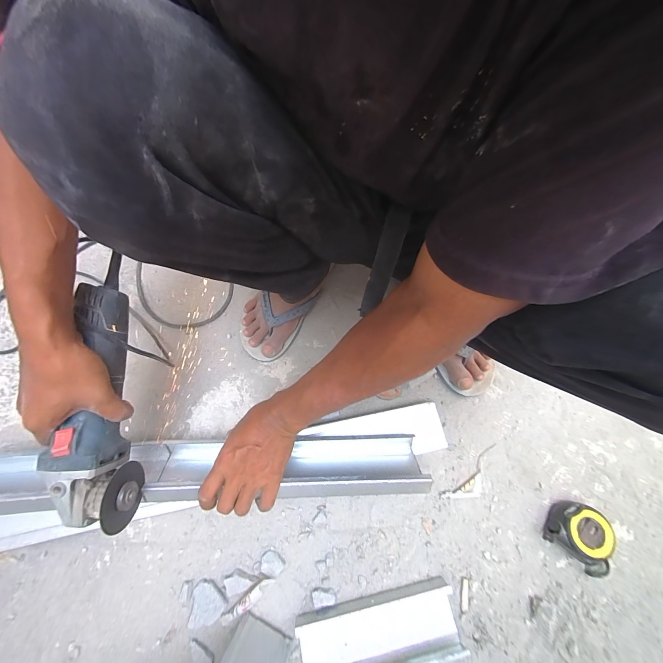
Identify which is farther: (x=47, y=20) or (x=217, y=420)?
(x=217, y=420)

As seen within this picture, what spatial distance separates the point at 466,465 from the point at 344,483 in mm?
228

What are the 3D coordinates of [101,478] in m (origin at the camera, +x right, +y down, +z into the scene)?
(-0.259, 0.166, 0.323)

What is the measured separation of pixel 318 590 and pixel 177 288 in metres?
0.563

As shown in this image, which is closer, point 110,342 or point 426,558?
point 110,342

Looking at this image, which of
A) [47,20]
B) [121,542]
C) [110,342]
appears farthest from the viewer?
[121,542]

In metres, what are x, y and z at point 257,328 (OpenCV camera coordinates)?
(-0.136, -0.006, 0.529)

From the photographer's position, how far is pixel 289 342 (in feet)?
1.753

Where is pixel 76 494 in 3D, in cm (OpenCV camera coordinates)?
(-27.3, 17.5, 30.6)

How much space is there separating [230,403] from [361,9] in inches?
19.75

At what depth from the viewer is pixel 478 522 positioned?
0.454m

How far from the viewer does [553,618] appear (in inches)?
15.98

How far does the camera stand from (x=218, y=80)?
14.9 centimetres

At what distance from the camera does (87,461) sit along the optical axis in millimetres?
307

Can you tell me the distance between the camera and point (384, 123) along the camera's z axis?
17.2 cm

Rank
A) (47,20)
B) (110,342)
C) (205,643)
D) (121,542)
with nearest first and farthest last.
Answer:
(47,20)
(110,342)
(205,643)
(121,542)

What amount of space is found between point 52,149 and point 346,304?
1.513 feet

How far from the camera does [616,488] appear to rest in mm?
467

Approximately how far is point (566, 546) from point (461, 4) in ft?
1.959

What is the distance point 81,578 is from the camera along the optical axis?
0.422 meters

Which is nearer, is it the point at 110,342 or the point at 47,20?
the point at 47,20

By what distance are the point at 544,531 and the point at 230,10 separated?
0.668 m

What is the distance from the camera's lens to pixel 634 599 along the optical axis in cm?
41.8
